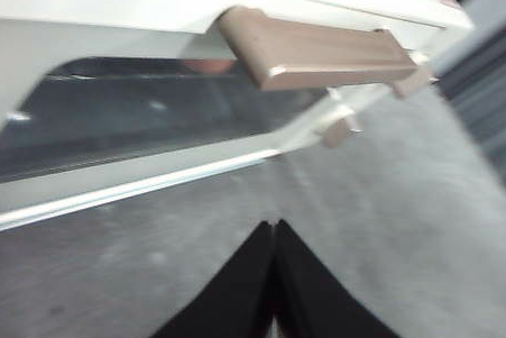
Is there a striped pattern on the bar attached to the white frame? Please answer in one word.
No
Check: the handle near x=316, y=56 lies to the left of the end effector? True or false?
False.
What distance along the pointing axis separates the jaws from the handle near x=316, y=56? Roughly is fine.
3 inches.
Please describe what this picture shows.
The picture shows a blurry close view of a white frame around a dark, glossy panel, with a tan-brown bar attached to it, a grey surface beneath, and a black gripper at the bottom edge.
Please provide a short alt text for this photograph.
A dark gripper points towards a white-framed structure with a brownish bar above a grey surface.
